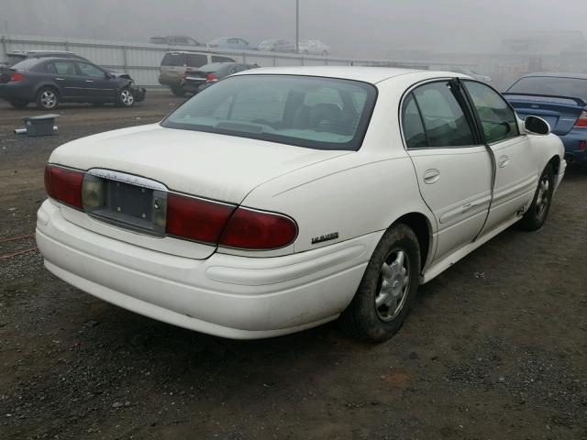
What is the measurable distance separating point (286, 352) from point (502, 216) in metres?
2.22

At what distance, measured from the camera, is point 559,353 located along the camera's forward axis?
10.9 ft

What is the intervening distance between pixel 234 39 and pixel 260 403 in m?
40.6

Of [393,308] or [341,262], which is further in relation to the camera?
[393,308]

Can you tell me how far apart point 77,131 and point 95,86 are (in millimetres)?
5661

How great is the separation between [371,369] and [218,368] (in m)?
0.81

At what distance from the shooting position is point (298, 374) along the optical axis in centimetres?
303

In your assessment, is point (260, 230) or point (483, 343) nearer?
point (260, 230)

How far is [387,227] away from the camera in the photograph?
3.05 meters

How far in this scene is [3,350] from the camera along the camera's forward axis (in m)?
3.16

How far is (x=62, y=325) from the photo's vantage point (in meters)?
3.45

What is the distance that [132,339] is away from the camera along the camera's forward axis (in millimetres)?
3307

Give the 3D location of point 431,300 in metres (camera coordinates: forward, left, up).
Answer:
(4.01, -0.95, -0.55)

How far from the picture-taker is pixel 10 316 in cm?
354

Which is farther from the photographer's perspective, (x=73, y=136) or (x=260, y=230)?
(x=73, y=136)

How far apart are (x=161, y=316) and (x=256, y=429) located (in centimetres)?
66

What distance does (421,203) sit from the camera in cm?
331

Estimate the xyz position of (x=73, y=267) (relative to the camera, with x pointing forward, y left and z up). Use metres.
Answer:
(3.00, 1.13, -0.24)

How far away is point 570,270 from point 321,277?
9.27ft

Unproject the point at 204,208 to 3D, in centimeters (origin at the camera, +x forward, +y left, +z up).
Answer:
(253, 39, 5)

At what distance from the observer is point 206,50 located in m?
29.2

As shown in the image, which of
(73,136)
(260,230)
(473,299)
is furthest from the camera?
(73,136)

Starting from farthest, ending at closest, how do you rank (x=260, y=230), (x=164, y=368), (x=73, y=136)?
(x=73, y=136), (x=164, y=368), (x=260, y=230)
